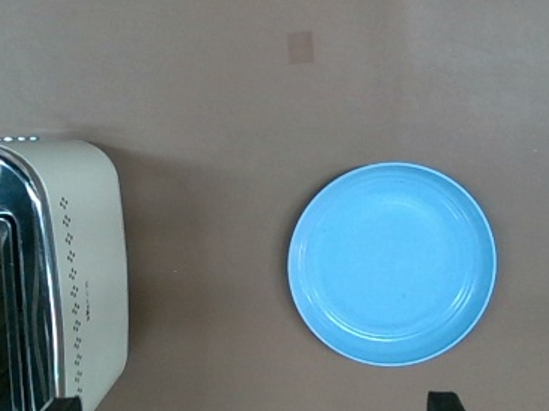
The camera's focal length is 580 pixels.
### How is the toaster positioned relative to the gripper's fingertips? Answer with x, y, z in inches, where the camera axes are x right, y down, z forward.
-7.1, -1.6, 8.7

